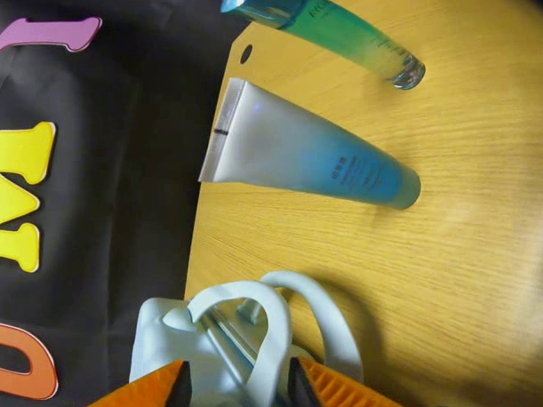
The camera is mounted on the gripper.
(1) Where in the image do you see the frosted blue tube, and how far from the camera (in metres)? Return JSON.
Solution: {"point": [305, 159], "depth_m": 0.115}
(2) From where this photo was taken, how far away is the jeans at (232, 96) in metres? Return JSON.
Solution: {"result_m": null}
